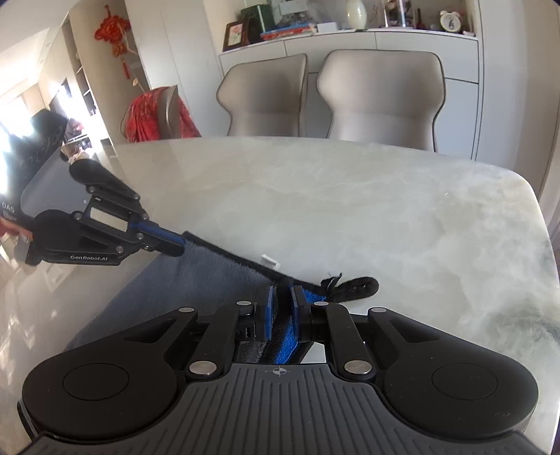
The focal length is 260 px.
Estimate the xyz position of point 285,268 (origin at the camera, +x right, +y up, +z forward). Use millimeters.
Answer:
(4, -33, 229)

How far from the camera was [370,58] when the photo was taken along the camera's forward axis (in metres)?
0.736

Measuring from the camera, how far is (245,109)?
1.080 meters

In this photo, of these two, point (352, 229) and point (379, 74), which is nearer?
point (352, 229)

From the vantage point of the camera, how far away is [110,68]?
216.4 centimetres

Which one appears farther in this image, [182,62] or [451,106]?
[182,62]

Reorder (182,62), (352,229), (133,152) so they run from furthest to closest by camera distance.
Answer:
1. (182,62)
2. (133,152)
3. (352,229)

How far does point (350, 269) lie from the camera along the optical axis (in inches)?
8.44

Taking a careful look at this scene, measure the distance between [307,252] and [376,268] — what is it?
65mm

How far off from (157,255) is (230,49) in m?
1.368

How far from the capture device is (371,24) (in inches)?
34.75

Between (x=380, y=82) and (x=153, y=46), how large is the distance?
151.7 cm

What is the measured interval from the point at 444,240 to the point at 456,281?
1.94 inches

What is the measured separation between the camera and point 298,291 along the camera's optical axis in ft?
0.404

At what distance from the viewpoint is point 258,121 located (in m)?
1.086

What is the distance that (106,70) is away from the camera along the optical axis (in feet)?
6.992

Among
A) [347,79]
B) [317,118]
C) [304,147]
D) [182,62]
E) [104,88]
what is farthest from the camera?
[104,88]

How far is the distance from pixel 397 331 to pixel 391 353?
0.039 feet

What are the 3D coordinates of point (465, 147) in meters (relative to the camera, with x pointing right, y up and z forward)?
(0.784, 0.356, 0.870)

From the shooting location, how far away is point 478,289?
16.5 centimetres

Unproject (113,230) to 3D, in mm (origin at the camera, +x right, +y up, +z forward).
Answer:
(-148, 1, 197)

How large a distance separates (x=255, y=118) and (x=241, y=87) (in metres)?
0.160

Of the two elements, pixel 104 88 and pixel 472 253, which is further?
pixel 104 88
